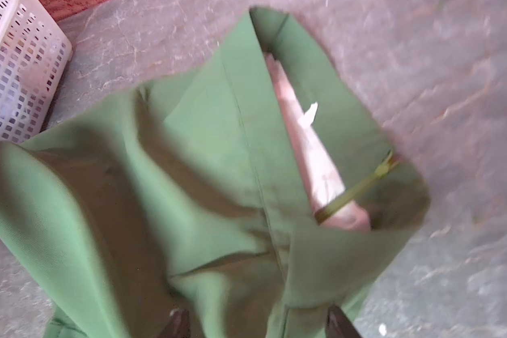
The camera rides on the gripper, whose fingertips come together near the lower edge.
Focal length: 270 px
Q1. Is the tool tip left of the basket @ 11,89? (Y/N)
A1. N.

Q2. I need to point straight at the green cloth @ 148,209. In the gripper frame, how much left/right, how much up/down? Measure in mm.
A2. 98 mm left, 53 mm down.

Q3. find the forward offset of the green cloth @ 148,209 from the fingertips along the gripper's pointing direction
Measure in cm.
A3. About 14.7 cm.

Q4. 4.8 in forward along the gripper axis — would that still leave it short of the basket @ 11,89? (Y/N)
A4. Y.

